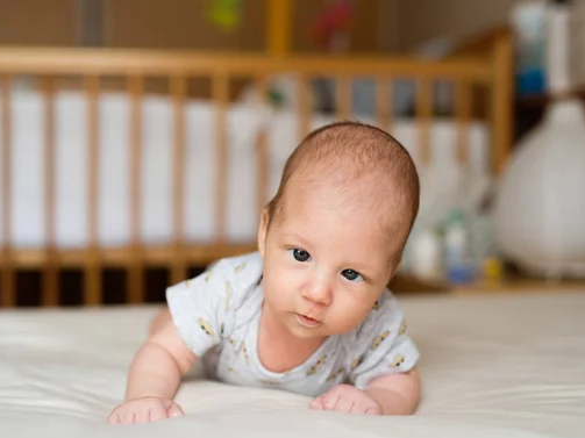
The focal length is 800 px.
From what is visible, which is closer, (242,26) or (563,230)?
(563,230)

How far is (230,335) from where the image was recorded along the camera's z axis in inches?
33.1

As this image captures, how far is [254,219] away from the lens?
2387 mm

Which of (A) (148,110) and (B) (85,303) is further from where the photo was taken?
(B) (85,303)

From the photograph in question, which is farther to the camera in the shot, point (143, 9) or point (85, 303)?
point (143, 9)

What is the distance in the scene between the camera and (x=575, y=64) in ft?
8.86

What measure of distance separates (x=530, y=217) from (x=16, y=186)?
55.4 inches

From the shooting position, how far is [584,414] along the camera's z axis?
2.30 feet

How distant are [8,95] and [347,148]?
5.71 feet

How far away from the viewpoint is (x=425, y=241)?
2.30 metres

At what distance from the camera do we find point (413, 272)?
2.32 meters

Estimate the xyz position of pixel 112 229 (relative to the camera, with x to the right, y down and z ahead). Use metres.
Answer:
(-0.51, 0.03, 2.27)

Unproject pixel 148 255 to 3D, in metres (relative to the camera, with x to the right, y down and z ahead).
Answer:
(-0.41, 0.10, 2.29)

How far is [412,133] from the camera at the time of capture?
2628 mm

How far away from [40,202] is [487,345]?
4.97ft

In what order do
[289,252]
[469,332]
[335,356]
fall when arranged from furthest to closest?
[469,332] > [335,356] > [289,252]

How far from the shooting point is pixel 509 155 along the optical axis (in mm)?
2662

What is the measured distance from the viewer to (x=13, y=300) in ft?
7.98

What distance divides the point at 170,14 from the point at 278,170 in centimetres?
260

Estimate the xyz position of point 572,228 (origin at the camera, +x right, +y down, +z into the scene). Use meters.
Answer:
(0.73, 0.02, 2.10)

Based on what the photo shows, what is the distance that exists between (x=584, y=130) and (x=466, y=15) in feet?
6.83

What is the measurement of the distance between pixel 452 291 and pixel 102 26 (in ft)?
10.8

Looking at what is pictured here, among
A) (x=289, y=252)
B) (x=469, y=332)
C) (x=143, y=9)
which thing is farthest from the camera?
(x=143, y=9)
